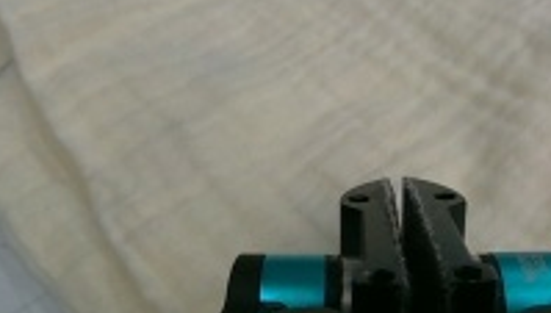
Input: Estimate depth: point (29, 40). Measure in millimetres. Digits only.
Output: 182
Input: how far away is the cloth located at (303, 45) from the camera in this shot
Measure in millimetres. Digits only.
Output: 175
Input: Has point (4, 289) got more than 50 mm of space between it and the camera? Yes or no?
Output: Yes.
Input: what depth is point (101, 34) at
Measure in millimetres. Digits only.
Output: 182
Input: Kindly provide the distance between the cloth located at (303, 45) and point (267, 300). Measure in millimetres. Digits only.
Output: 106
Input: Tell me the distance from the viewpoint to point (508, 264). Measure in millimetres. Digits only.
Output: 79
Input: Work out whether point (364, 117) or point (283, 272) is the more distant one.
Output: point (364, 117)
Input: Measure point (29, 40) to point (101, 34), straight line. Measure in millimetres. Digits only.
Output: 20
